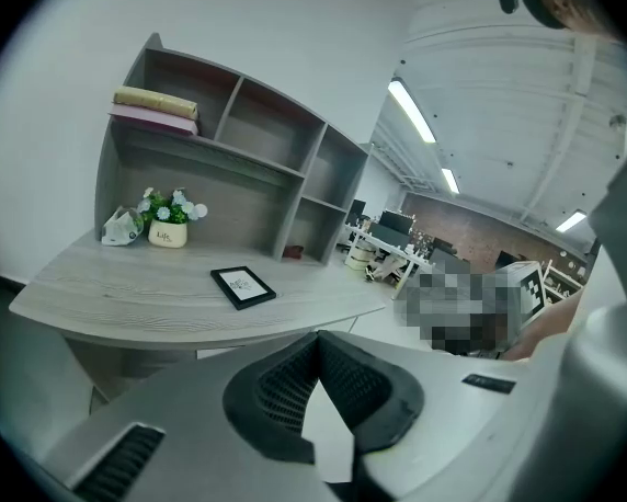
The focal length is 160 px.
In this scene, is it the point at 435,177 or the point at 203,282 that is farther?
the point at 435,177

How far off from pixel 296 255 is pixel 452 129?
3237 mm

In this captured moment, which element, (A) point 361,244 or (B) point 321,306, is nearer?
(B) point 321,306

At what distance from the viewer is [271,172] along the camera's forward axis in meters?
0.593

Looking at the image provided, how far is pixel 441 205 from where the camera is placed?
4169 millimetres

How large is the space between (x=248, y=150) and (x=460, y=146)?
141.76 inches

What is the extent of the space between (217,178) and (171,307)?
0.454 m

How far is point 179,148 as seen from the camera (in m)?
0.399

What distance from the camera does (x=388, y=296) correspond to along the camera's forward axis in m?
2.655

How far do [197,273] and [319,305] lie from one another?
1.148 feet

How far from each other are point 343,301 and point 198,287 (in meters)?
0.422

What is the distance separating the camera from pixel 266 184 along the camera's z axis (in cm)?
62.4

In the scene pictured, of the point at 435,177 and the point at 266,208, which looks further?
the point at 435,177

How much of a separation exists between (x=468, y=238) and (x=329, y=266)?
5.139 metres

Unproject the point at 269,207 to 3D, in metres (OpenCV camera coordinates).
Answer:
(-0.187, -0.181, 0.670)

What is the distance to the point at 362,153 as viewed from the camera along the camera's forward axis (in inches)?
25.98

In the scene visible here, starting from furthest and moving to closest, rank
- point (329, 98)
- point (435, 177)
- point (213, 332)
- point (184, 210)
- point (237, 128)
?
point (435, 177), point (329, 98), point (237, 128), point (184, 210), point (213, 332)

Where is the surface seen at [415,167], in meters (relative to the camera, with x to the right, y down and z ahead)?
(2.617, -2.155, 3.518)

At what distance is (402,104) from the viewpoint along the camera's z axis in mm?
1429

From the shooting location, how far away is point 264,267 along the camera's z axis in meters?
0.572

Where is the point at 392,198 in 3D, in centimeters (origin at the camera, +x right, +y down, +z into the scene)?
(240.6, -158.2, 456.2)

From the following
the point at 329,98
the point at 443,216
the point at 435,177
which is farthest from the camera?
the point at 443,216

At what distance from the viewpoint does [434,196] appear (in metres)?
4.309
